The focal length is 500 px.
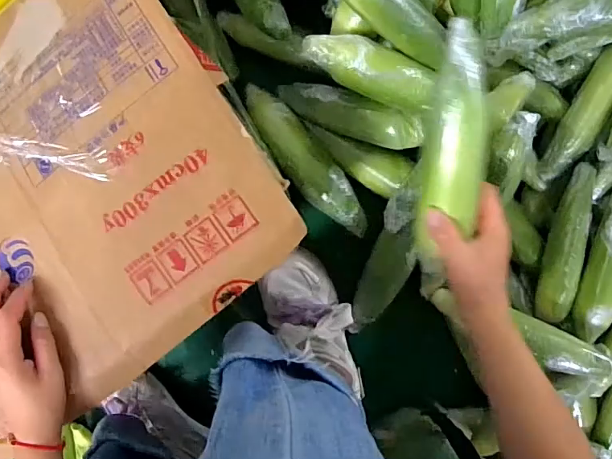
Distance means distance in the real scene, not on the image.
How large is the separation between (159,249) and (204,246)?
0.123 feet

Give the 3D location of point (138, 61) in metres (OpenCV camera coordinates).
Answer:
(-0.143, -0.132, 0.380)

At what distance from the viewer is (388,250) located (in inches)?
23.21

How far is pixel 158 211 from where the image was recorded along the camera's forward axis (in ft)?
1.27

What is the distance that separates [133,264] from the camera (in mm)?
388

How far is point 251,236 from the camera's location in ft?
1.28

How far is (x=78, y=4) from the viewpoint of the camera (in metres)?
0.37

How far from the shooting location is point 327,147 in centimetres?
63.3

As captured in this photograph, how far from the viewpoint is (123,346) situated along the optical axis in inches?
15.32

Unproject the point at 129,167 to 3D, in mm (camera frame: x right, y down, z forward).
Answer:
(-143, -45, 381)

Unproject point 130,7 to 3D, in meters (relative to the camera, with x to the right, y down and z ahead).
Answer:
(-0.157, -0.180, 0.376)

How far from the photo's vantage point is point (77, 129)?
37.9 cm

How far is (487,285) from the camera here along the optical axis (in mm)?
411
